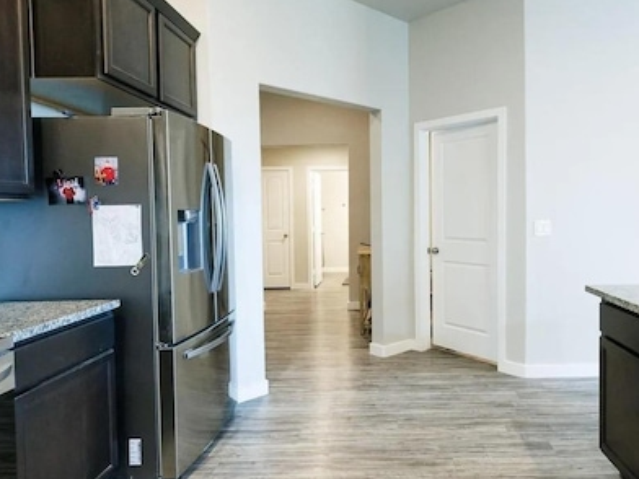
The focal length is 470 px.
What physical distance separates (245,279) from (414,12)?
9.23 feet

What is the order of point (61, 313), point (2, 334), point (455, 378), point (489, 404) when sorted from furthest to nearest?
point (455, 378)
point (489, 404)
point (61, 313)
point (2, 334)

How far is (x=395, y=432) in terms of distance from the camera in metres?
2.82

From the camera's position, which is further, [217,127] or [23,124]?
[217,127]

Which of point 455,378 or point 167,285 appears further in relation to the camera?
point 455,378

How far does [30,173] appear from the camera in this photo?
90.2 inches

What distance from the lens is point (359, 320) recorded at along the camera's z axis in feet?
19.1

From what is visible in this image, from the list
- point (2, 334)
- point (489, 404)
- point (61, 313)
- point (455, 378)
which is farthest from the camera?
point (455, 378)

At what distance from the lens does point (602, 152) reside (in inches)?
134

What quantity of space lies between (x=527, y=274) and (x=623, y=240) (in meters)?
0.81

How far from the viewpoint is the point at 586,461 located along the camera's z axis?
2.30m

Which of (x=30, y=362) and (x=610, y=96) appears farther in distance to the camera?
(x=610, y=96)

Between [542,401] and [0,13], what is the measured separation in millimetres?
3599

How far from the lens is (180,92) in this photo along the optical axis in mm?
3128

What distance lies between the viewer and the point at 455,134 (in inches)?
165

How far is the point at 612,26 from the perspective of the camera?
132 inches

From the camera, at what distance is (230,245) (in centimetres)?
336

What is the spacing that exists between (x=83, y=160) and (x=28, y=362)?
938 millimetres

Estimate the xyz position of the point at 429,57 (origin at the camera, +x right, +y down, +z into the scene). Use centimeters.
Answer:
(104, -169, 423)

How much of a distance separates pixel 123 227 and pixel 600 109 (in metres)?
3.41

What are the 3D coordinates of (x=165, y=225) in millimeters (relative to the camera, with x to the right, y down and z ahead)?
(-699, -68, 2380)

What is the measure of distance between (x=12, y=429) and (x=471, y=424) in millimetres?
2278

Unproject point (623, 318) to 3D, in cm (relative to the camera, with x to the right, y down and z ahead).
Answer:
(137, 36, 193)
